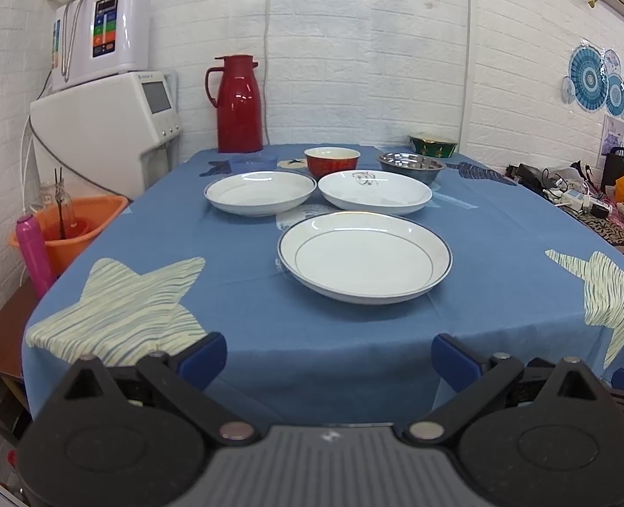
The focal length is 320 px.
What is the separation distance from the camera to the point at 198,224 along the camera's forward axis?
0.439m

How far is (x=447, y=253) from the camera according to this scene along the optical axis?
1.009 ft

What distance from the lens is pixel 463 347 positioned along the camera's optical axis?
111mm

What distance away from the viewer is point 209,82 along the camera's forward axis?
857 millimetres

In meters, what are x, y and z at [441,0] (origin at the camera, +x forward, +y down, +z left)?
(0.766, -0.849, -0.411)

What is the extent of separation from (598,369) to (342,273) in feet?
1.238

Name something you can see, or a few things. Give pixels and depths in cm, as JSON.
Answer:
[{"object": "blue star-print tablecloth", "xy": [245, 316], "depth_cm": 27.1}]

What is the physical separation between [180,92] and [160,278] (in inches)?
32.35

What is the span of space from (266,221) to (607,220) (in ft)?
3.540

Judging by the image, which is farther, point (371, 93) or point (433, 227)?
point (371, 93)

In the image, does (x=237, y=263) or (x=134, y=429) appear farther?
(x=237, y=263)

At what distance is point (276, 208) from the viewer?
43.5 centimetres

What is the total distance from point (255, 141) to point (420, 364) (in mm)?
806

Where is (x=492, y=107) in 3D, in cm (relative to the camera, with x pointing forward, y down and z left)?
(95.3, -53.3, -64.3)

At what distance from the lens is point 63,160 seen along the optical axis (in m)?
0.708

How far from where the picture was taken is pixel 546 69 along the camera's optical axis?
866 mm

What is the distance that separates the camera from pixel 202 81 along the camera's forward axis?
87.5 cm

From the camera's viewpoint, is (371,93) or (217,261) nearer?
(217,261)
